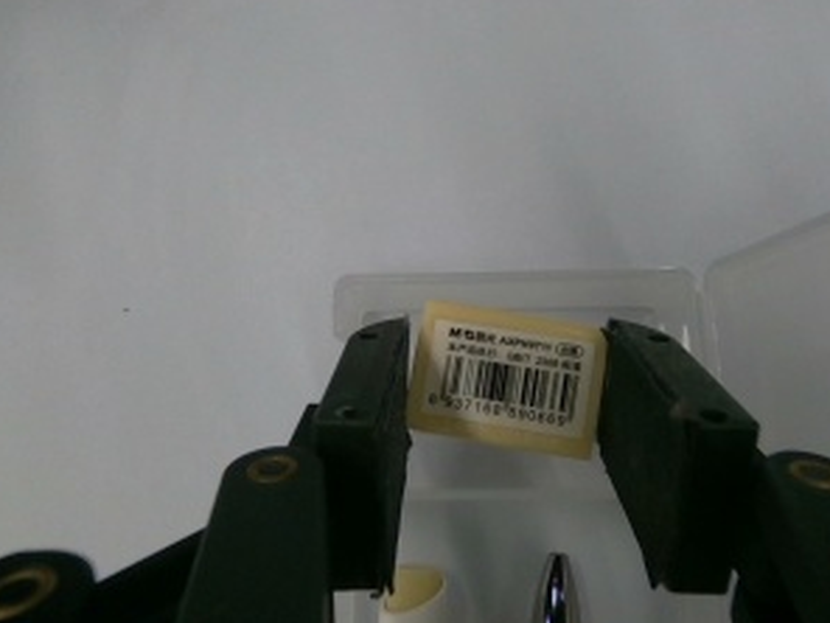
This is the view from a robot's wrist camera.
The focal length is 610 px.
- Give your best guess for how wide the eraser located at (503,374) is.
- 2.7 centimetres
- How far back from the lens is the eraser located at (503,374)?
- 8.6 centimetres
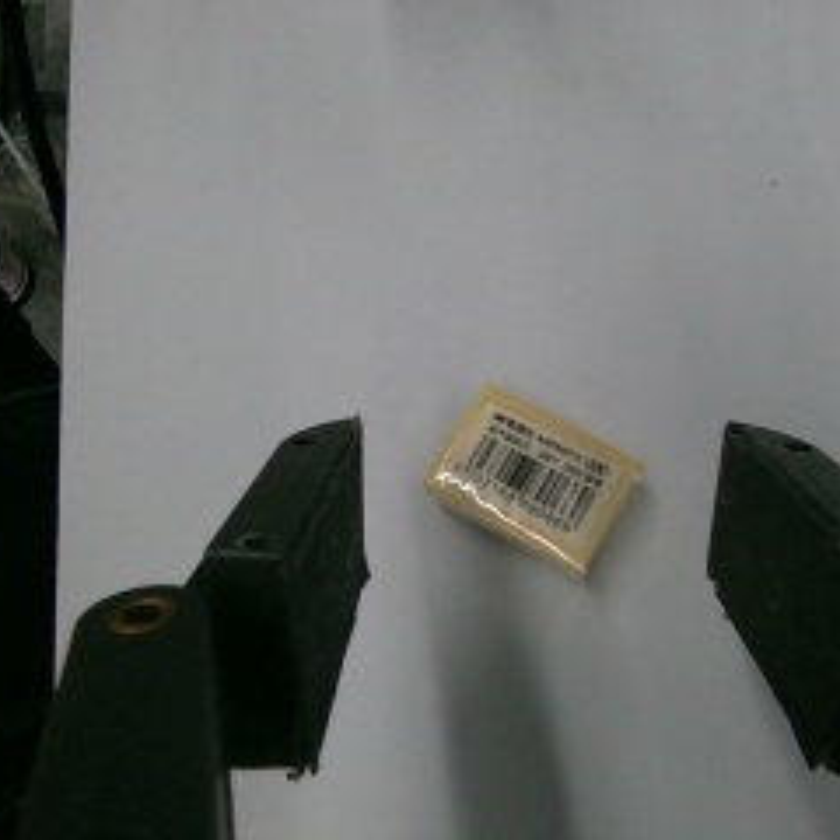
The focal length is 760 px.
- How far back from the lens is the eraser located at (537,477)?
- 13.2 centimetres
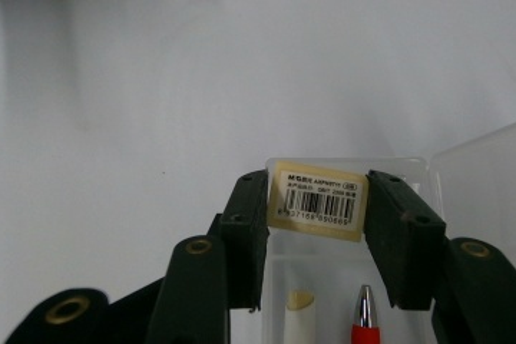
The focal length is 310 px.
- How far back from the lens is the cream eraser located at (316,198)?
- 8.6 centimetres
